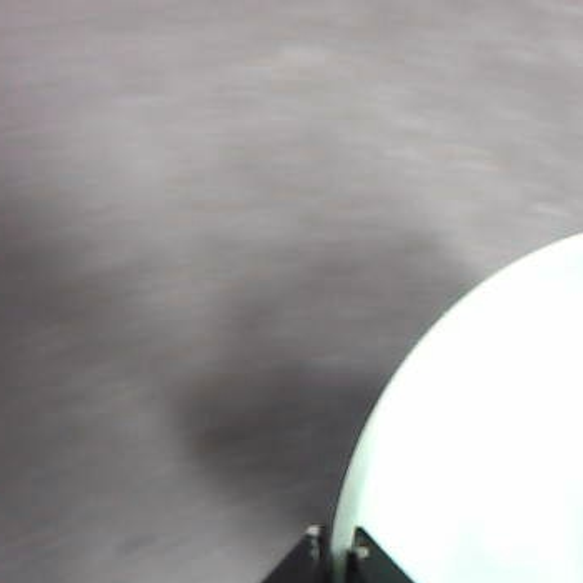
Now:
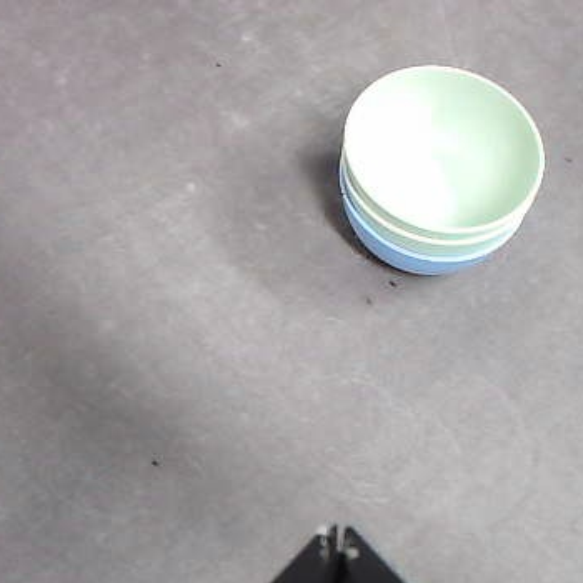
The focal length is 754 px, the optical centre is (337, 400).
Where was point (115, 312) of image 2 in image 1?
[149, 232]
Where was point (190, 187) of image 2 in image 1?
[314, 55]
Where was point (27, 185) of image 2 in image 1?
out of view
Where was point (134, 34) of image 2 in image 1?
out of view
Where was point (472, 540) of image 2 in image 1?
out of view
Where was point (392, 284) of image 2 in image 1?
out of view
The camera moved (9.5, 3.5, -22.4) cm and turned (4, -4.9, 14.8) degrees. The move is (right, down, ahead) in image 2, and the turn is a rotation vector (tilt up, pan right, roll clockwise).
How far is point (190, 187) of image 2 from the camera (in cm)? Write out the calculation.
In image 1: (314, 55)
Lens distortion: small
Corrected for the turn = (314, 55) rotated by (-4, 4.9, -14.8) degrees = (300, 126)
Parallax in x = 300 − 190 = 110 px
Pixels from centre = 300 − 337 = -37 px
Depth = (focal length × move right − pixels from centre × move ahead) / parallax = (754 × 9.5 − (-37) × (-22.4)) / 110 = (7163 − 828.8) / 110 = 6334.2 / 110 = 57.6 cm
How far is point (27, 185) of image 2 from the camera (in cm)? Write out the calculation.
In image 1: out of view, so can't triangulate
Depth ≈ 56.5 cm
